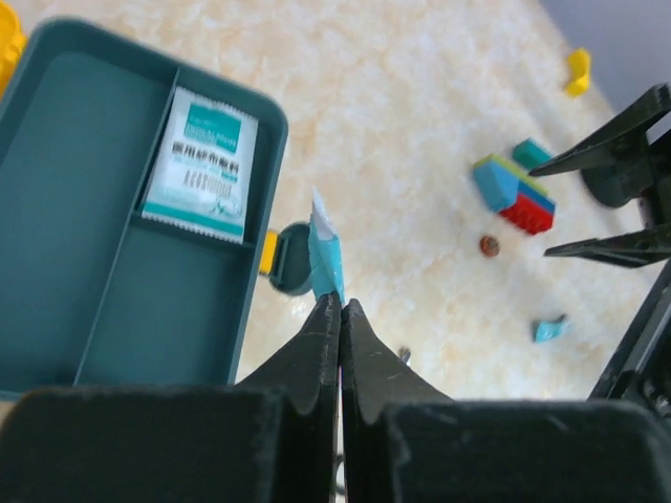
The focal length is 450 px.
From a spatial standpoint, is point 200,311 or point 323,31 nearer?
point 200,311

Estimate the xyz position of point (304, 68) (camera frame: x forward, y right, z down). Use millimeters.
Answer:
(493, -34, -200)

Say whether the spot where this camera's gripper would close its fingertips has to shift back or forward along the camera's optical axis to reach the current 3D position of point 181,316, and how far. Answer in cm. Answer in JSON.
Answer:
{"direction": "forward", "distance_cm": 12.5}

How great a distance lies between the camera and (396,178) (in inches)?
20.10

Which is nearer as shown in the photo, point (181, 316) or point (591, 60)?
point (181, 316)

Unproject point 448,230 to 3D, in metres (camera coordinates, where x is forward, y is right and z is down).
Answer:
(0.525, 0.131, -0.025)

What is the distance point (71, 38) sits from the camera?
0.277 metres

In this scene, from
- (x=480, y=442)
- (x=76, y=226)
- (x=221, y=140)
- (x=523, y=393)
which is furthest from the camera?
(x=523, y=393)

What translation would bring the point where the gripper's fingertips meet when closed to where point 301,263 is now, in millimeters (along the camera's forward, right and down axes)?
(138, -23, -12)

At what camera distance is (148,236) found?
0.278 m

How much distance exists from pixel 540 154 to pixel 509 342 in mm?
254

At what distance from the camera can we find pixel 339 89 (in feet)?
1.665

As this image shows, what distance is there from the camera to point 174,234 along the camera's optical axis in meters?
0.279

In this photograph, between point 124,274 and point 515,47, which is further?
point 515,47

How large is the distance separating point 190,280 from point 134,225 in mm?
47

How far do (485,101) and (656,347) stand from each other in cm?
41.9

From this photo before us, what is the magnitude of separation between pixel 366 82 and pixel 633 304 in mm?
492

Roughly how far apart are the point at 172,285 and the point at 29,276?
0.074 m

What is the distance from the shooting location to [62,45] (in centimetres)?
27.9

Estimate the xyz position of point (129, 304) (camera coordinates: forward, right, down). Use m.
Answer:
(0.264, -0.120, 0.031)

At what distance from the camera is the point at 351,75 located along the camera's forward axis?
519mm

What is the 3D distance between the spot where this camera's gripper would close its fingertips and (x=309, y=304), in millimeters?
281

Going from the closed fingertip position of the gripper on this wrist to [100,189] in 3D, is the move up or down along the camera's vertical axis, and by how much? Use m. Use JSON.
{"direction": "up", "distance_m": 0.057}

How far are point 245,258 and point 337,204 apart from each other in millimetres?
193

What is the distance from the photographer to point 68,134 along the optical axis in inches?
10.80

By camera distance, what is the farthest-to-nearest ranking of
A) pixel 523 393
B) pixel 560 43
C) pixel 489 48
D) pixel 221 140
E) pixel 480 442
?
pixel 560 43 → pixel 489 48 → pixel 523 393 → pixel 221 140 → pixel 480 442

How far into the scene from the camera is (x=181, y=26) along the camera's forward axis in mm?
442
